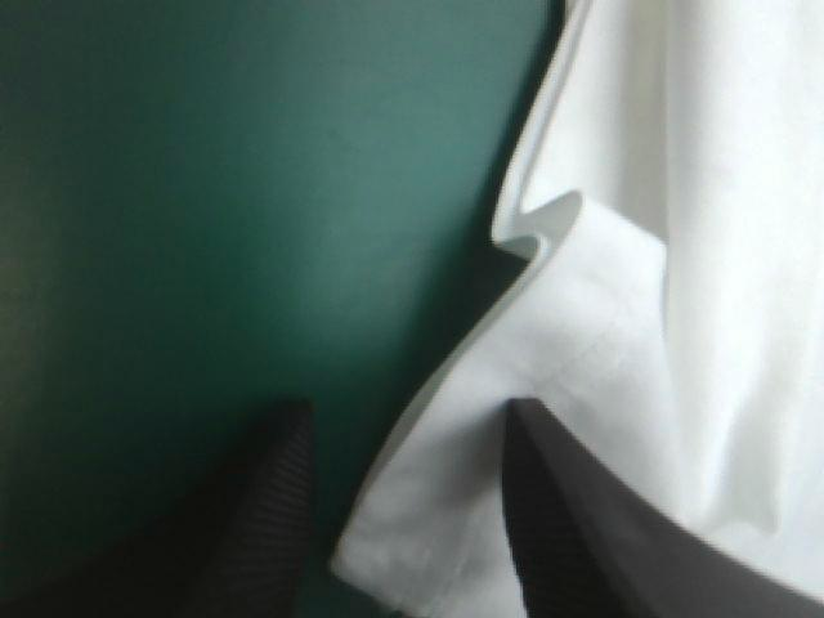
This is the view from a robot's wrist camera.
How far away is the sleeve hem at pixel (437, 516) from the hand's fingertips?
1.5 cm
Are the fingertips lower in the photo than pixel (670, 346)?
yes
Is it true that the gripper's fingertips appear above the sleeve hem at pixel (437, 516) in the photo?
yes
